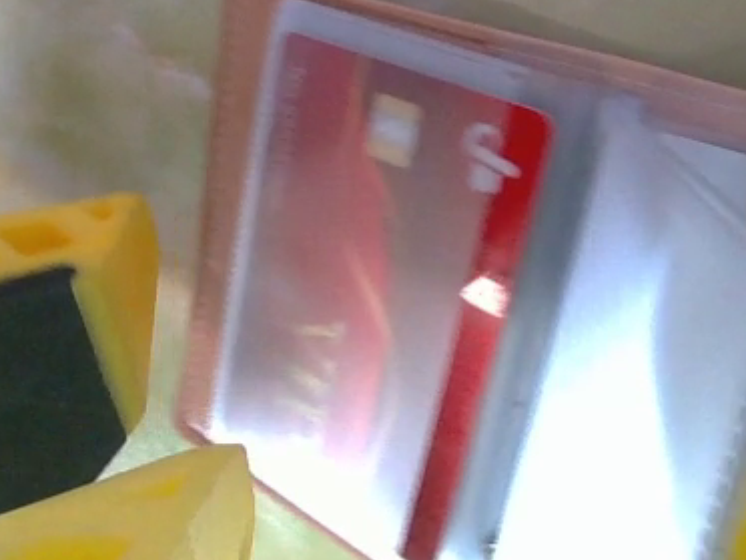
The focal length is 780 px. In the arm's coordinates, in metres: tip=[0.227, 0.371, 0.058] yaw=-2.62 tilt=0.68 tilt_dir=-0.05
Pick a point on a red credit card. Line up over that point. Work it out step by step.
Red credit card: at (402, 175)
Where the gripper would land: (548, 379)
Offset right in the picture ≈ -0.025 m
Offset up in the picture ≈ 0.032 m
Picture right, in the arm's axes = (cos(yaw), sin(yaw)) = (cos(-2.62), sin(-2.62)) = (-0.867, -0.498)
Picture up, in the arm's axes = (-sin(yaw), cos(yaw)) = (0.498, -0.867)
Move = offset right × picture right + offset up × picture up = -0.025 × (-0.867, -0.498) + 0.032 × (0.498, -0.867) = (0.038, -0.015) m
Target = tip + move = (0.227, 0.371) + (0.038, -0.015) = (0.265, 0.356) m
Distance to move = √(0.038² + (-0.015)²) = 0.041 m
Already lined up (within 0.02 m)? 0.041 ≥ 0.02, so no
